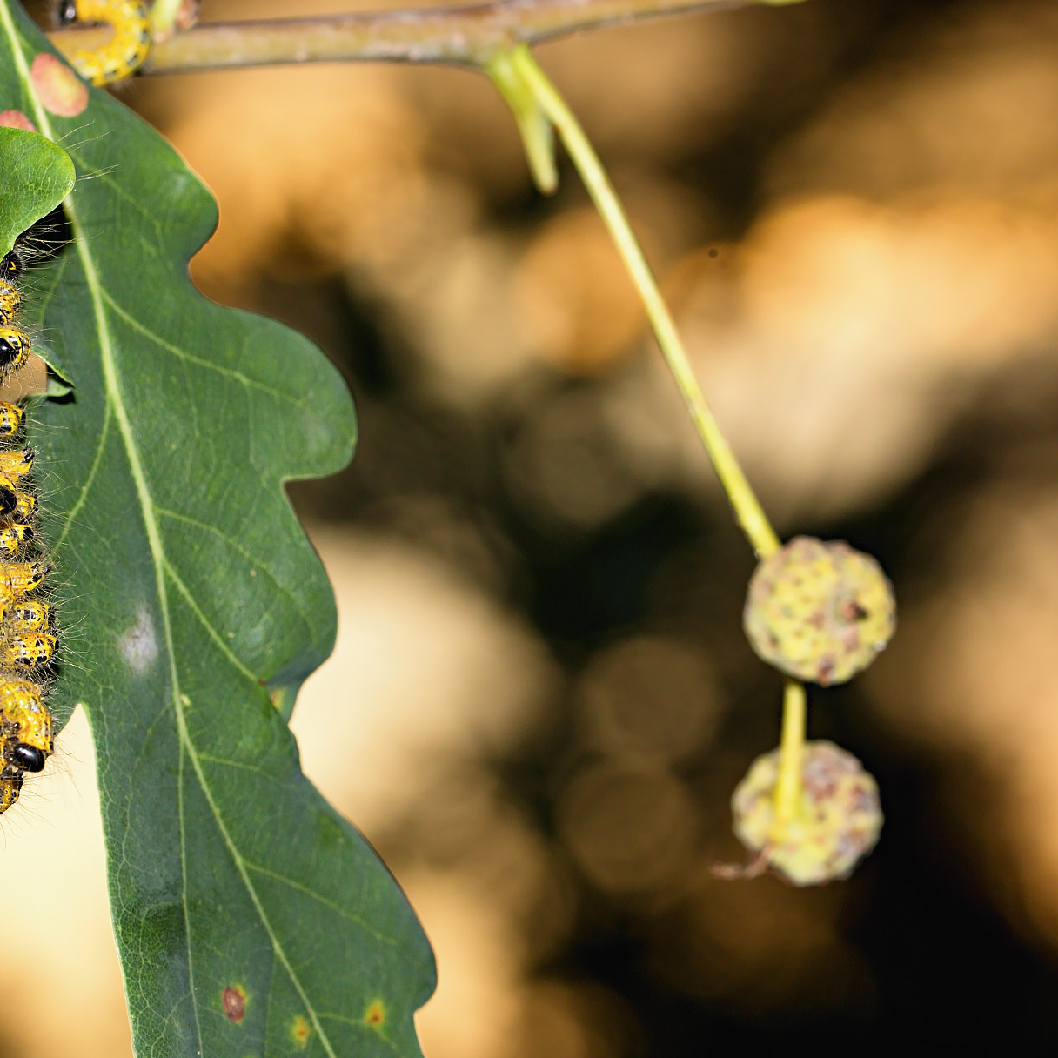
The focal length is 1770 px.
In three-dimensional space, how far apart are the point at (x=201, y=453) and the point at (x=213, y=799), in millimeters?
46 mm
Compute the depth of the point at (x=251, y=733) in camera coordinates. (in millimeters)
234 mm
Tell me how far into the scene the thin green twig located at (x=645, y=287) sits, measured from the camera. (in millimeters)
232 mm
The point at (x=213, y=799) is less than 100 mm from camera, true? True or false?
false
